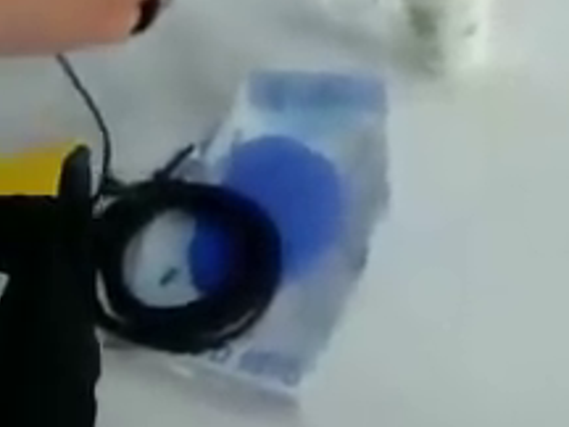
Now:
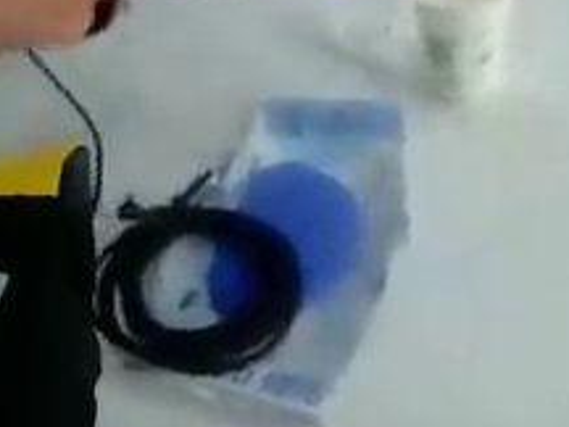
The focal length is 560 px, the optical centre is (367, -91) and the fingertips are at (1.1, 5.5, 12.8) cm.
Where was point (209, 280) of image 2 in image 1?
[190, 256]
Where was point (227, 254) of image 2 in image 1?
[208, 229]
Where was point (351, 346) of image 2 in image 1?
[332, 322]
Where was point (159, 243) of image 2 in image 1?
[141, 219]
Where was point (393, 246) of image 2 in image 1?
[375, 219]
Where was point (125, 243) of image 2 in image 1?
[107, 219]
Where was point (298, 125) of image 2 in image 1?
[282, 98]
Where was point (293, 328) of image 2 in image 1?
[273, 304]
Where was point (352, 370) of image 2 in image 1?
[332, 346]
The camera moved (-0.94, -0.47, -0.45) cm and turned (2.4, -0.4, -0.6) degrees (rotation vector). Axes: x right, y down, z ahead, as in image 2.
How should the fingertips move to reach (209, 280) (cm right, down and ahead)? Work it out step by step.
Match in image 1: (190, 256)
Lens distortion: too large to triangulate
Estimated depth ≈ 23.4 cm
Right of the camera ≈ -8.2 cm
Down from the camera ≈ 19.2 cm
Offset = (right, down, depth) − fingertips = (-8.2, 19.2, 23.4) − (1.1, 5.5, 12.8) = (-9.3, 13.7, 10.6) cm
Between the fingers? no
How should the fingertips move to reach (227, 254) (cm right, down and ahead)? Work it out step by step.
Match in image 1: (208, 229)
Lens distortion: too large to triangulate
Estimated depth ≈ 24.8 cm
Right of the camera ≈ -7.4 cm
Down from the camera ≈ 18.2 cm
Offset = (right, down, depth) − fingertips = (-7.4, 18.2, 24.8) − (1.1, 5.5, 12.8) = (-8.5, 12.7, 12.0) cm
Between the fingers? no
